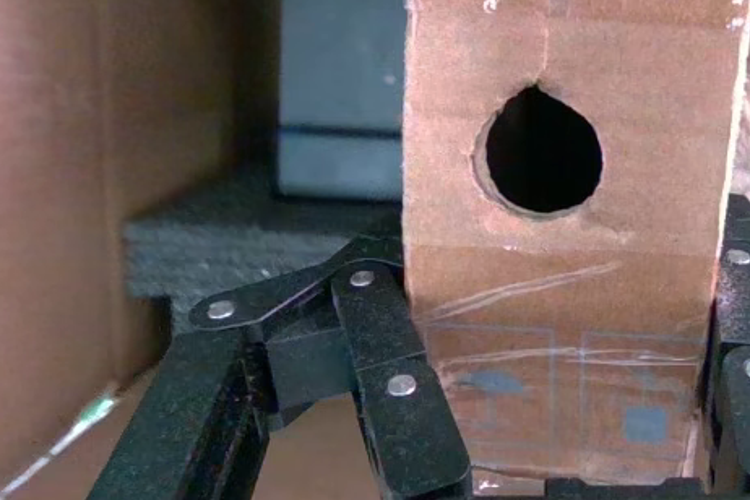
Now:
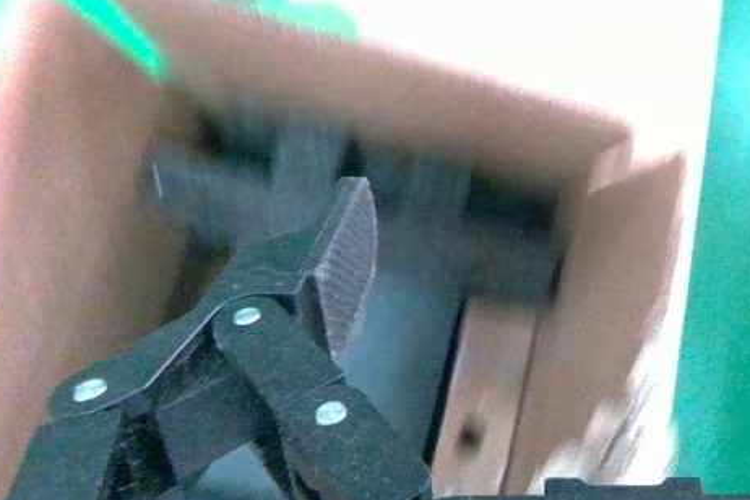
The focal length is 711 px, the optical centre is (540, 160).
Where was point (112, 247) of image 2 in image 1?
out of view
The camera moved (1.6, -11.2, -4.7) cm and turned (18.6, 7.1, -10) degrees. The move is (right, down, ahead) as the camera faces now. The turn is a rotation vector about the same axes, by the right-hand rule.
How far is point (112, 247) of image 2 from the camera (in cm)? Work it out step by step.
Match in image 1: out of view, so can't triangulate
Estimated depth ≈ 38.3 cm
